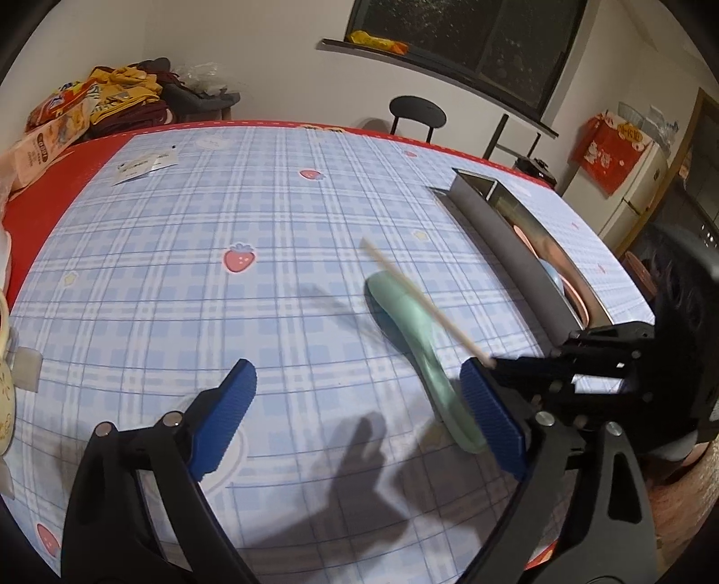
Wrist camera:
depth from camera for the point at (438, 76) ~97.8 centimeters.
How far is it from the point at (438, 76) over to the point at (358, 438)? ~141.7 centimeters.
Of the two, the point at (135, 188) and the point at (136, 383), which is closest to the camera? The point at (136, 383).
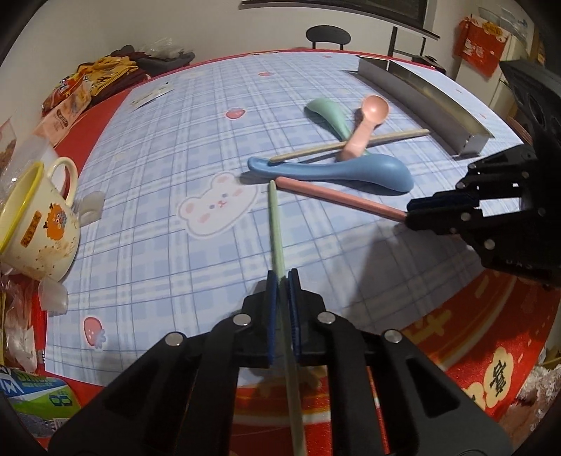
depth from camera for the point at (221, 183) ~17.5 centimeters.
How far is it from the point at (463, 260) over to the point at (162, 194)? ~26.9 centimeters.
Of the two, the point at (162, 194) and the point at (301, 345), which is closest to the camera? The point at (301, 345).
